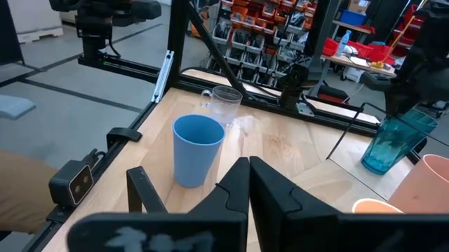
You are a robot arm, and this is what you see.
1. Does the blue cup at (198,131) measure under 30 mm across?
No
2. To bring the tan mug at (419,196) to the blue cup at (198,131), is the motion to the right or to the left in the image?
left
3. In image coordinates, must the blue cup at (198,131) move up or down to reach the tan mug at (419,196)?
down
